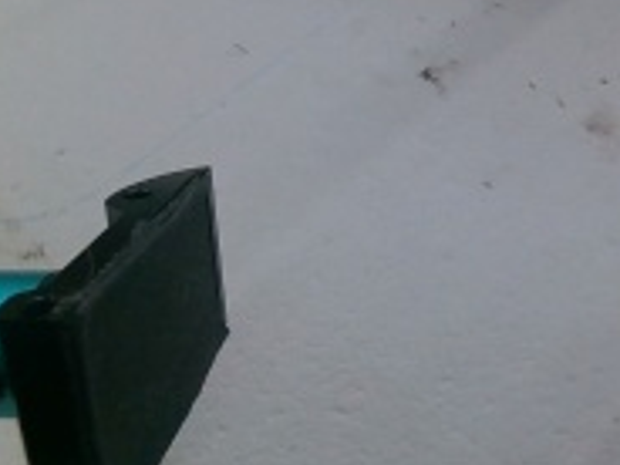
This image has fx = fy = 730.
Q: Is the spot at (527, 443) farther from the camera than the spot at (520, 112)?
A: no
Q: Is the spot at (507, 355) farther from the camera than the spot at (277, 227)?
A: no
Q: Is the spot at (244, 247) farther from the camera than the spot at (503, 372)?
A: yes
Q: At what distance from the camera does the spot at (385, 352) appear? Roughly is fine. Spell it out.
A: six inches
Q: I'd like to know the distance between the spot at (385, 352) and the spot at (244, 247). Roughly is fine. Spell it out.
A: two inches
